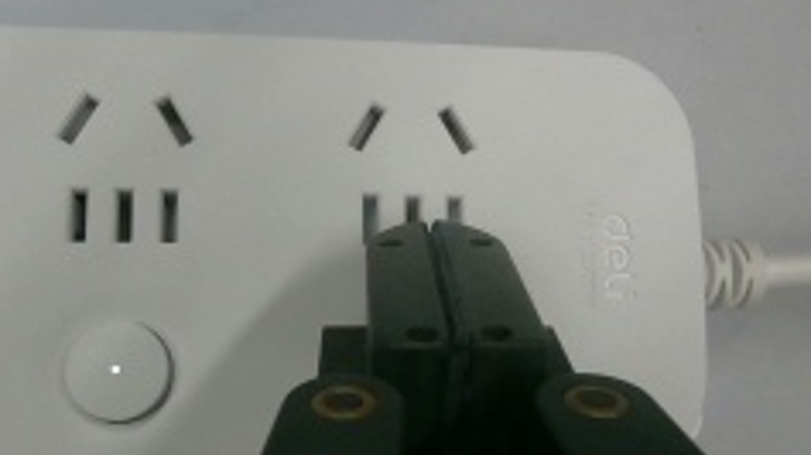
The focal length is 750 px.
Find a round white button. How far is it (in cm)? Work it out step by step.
Position in the image: (118, 360)
Endpoints: (66, 372), (172, 372)
Apparent size = 172 - 66 = 106 px
True size ~ 1.5 cm
Depth = focal length * true size / apparent size = 750 * 1.5 / 106 = 10.6 cm
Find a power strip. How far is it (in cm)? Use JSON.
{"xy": [11, 230], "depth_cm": 10.5}
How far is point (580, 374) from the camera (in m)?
0.08
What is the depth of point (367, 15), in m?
0.15
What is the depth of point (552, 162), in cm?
11.5
